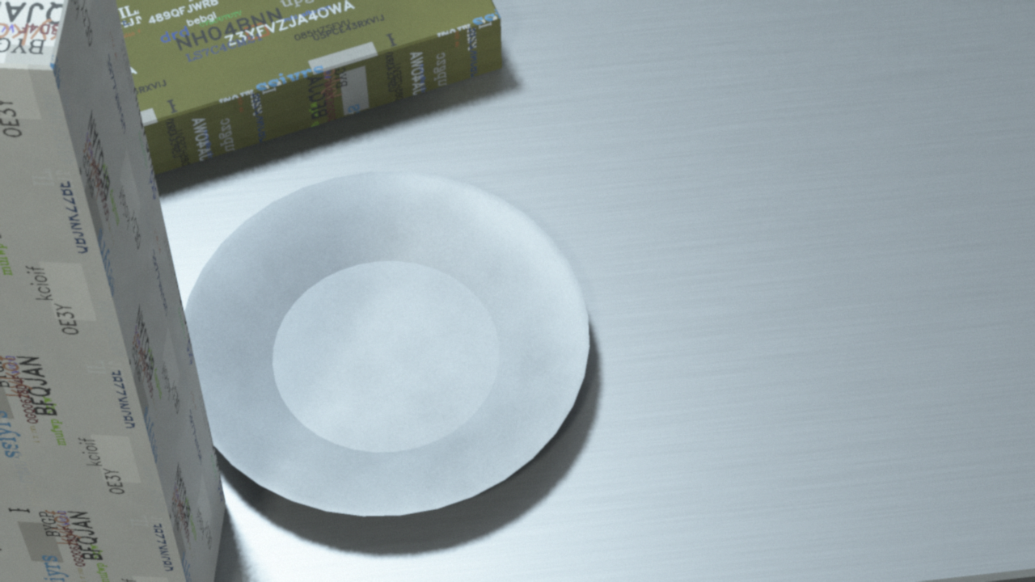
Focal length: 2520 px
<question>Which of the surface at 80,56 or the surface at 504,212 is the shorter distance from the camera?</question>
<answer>the surface at 80,56</answer>
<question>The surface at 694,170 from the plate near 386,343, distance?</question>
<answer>around 0.140 m</answer>
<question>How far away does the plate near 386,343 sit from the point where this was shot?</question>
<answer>around 0.912 m</answer>
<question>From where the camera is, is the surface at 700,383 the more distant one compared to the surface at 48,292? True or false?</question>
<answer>true</answer>
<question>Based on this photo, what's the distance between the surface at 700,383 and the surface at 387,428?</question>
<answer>around 0.114 m</answer>
